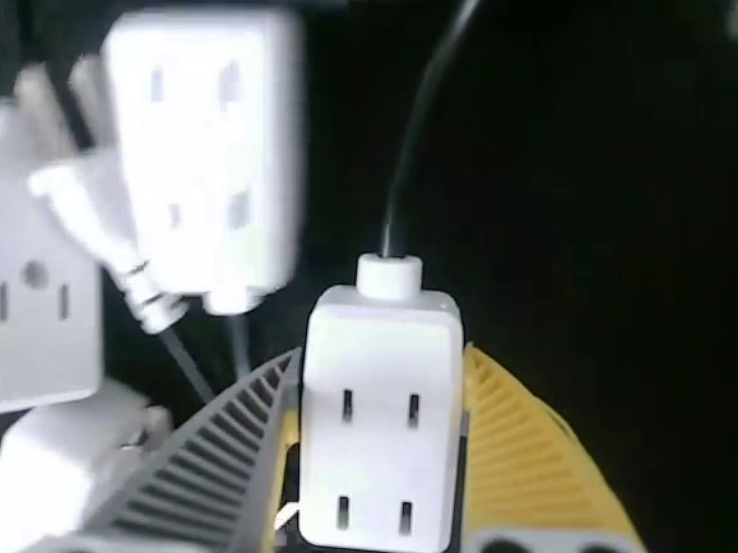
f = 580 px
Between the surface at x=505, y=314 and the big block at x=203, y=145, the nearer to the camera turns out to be the big block at x=203, y=145.
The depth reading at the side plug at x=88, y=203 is 11.3 cm.
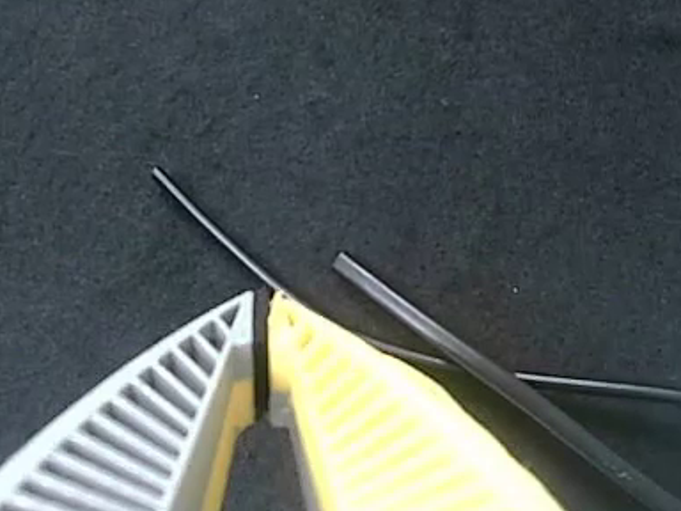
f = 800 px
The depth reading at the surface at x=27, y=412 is 17.7 cm.
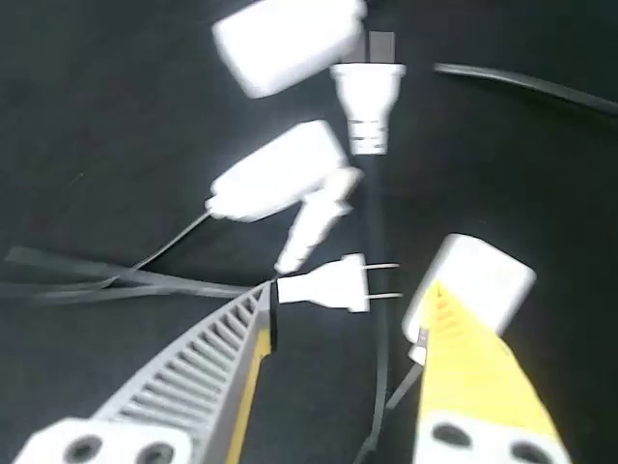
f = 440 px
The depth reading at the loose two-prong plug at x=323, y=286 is 18.9 cm.
